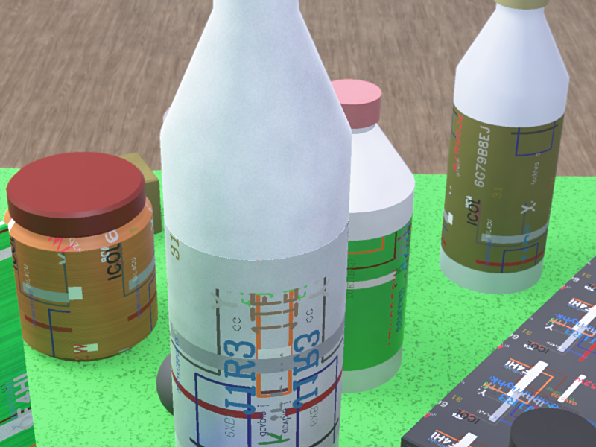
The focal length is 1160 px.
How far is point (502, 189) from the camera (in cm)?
66.4
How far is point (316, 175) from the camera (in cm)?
43.7
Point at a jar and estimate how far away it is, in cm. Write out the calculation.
Pixel: (83, 255)
Endpoints: (68, 153), (101, 359)
Size in pixels = √((101 − 68)² + (359 − 153)²) = 209 px
Real size ≈ 11.5 cm
Depth = focal length × real size ÷ size in pixels = 1160 × 11.5 ÷ 209 = 63.8 cm
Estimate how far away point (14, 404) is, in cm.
47.9
